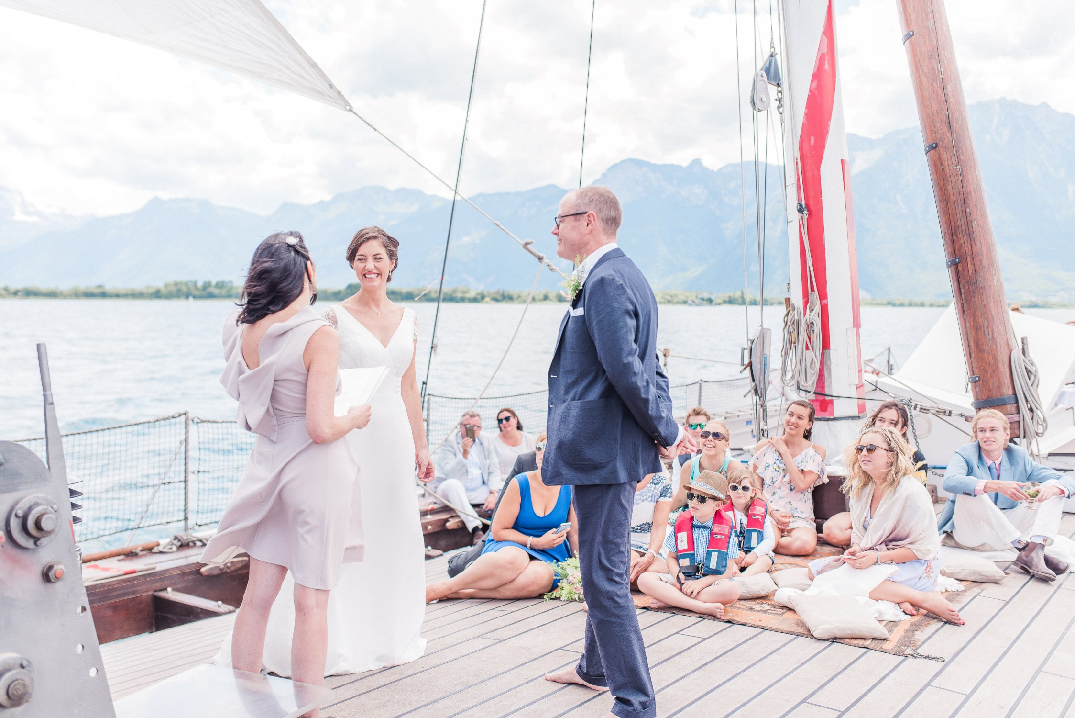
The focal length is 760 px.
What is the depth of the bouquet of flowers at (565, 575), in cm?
389.8
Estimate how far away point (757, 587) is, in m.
3.807
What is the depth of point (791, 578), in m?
4.004
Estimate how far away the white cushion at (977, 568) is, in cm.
406.6
